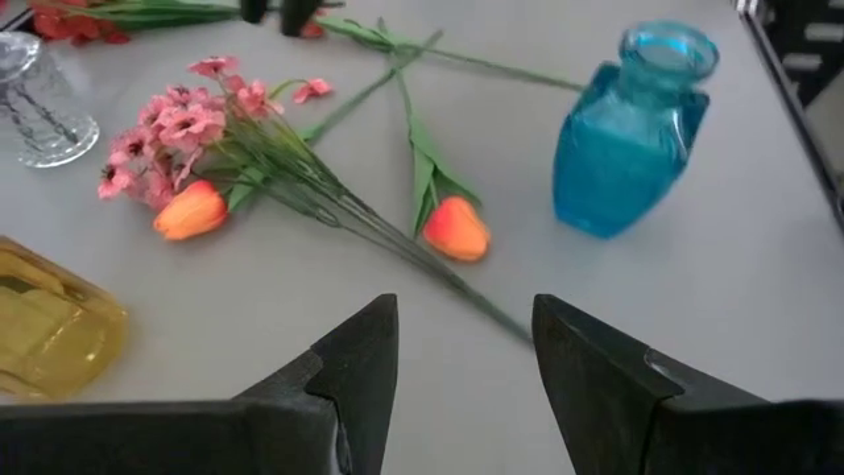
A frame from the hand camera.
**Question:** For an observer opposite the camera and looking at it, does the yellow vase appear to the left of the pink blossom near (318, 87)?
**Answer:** No.

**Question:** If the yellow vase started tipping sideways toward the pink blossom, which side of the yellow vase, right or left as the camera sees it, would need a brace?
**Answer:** Right.

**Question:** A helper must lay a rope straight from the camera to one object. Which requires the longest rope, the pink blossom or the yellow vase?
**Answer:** The pink blossom.

